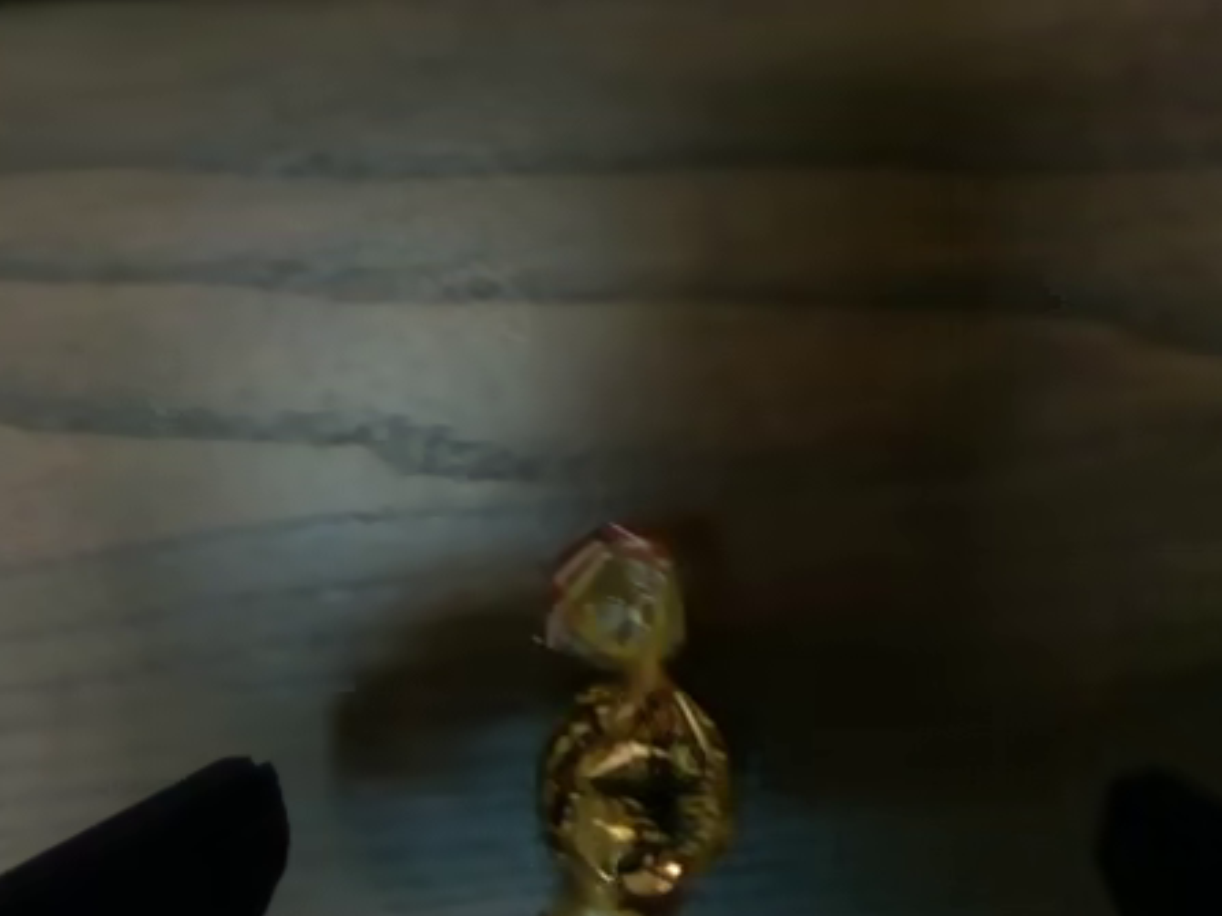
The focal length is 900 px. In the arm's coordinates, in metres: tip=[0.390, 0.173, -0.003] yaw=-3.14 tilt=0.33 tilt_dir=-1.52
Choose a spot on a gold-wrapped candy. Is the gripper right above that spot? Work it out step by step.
Gold-wrapped candy: at (635, 766)
Going straight down, the gripper lands at: (703, 767)
Error right in the image ≈ -0.007 m
Error up in the image ≈ 0.000 m
Image right, in the arm's axes = (cos(yaw), sin(yaw)) = (cos(-3.14), sin(-3.14)) = (-1.000, -0.002)
Image up, in the arm's axes = (-sin(yaw), cos(yaw)) = (0.002, -1.000)
Move = error right * image right + error up * image up = -0.007 * (-1.000, -0.002) + 0.000 * (0.002, -1.000) = (0.007, 0.000) m
Goal = tip + move = (0.390, 0.173) + (0.007, 0.000) = (0.397, 0.173) m
Distance to move = sqrt(0.007^2 + 0.000^2) = 0.007 m
Lined up (within 0.02 m)? 0.007 < 0.02, so yes
